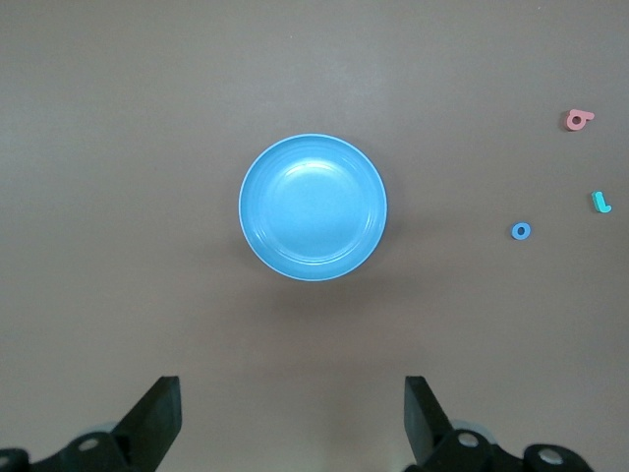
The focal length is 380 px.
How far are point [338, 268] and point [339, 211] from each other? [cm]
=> Approximately 7.8 cm.
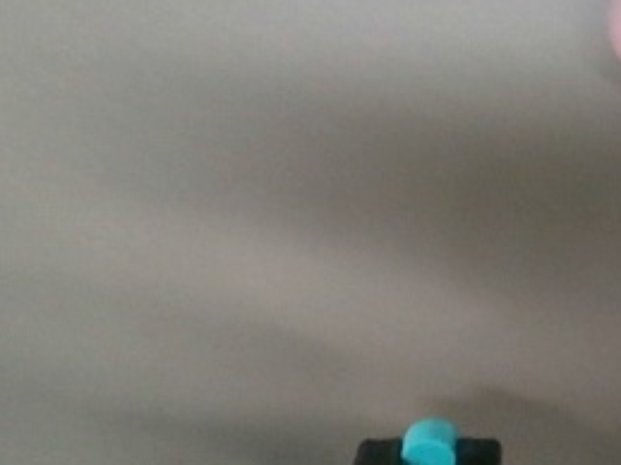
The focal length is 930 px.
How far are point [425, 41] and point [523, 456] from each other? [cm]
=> Approximately 8.8 cm.
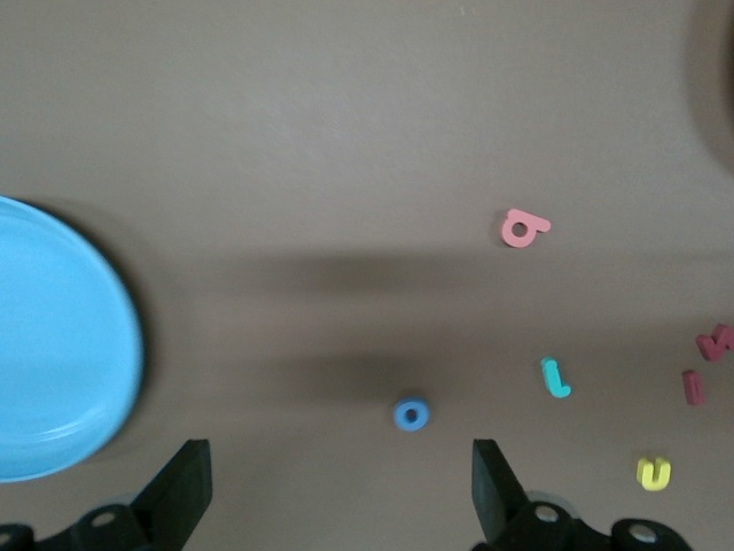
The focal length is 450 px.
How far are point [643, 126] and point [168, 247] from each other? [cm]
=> Approximately 34.1 cm.
